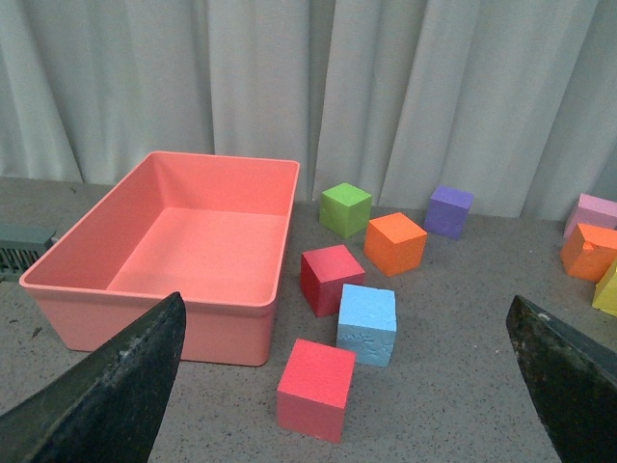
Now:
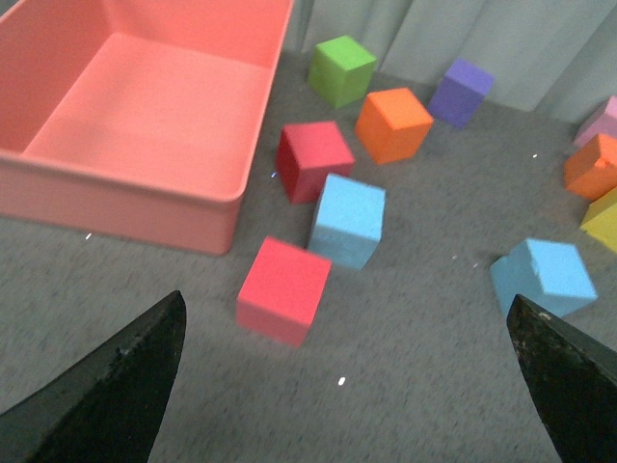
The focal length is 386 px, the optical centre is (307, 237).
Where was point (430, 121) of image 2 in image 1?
[424, 233]
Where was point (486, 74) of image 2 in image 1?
[466, 193]
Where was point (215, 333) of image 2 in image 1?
[260, 435]
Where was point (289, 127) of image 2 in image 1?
[307, 253]
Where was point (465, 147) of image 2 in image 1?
[464, 253]
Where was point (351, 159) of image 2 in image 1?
[362, 271]
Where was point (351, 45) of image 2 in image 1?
[350, 188]
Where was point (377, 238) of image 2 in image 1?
[394, 330]
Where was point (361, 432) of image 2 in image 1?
out of view
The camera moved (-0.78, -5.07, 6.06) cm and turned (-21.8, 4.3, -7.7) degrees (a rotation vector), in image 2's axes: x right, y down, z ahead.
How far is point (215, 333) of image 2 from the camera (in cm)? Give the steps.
Same point in image 1: (260, 435)
Lens distortion: small
Corrected for the turn = (260, 435) rotated by (21.8, -4.3, 7.7) degrees = (222, 266)
Parallax in y = 266 - 333 = -67 px
Pixels from centre = 266 - 237 = 29 px
Depth = (focal length × move down - pixels from centre × move ahead) / parallax = (386 × (-5.07) - 29 × 6.06) / (-67) = (-1957.02 - 175.74) / (-67) = -2132.76 / (-67) = 31.8 cm
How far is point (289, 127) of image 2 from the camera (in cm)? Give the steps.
Same point in image 1: (307, 253)
Lens distortion: small
Corrected for the turn = (307, 253) rotated by (21.8, -4.3, 7.7) degrees = (285, 99)
Parallax in y = 99 - 127 = -28 px
Pixels from centre = 99 - 237 = -138 px
Depth = (focal length × move down - pixels from centre × move ahead) / parallax = (386 × (-5.07) - (-138) × 6.06) / (-28) = (-1957.02 - (-836.28)) / (-28) = -1120.74 / (-28) = 40.0 cm
